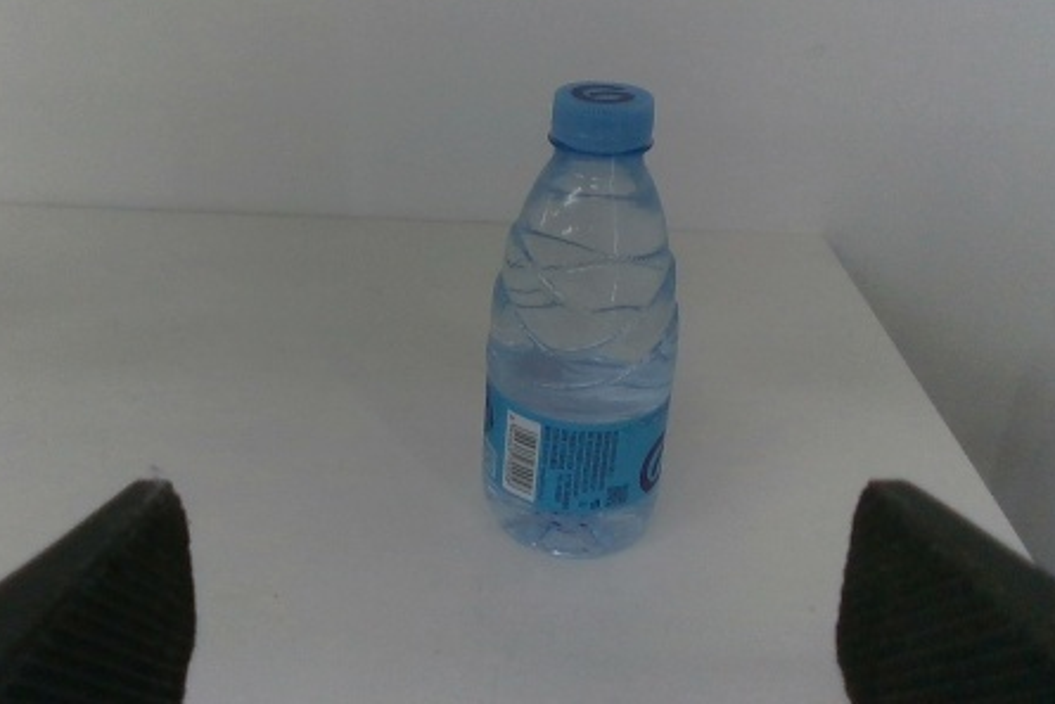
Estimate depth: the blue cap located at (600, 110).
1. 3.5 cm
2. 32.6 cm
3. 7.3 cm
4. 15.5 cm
2. 32.6 cm
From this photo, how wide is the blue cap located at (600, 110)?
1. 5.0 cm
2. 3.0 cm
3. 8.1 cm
2. 3.0 cm
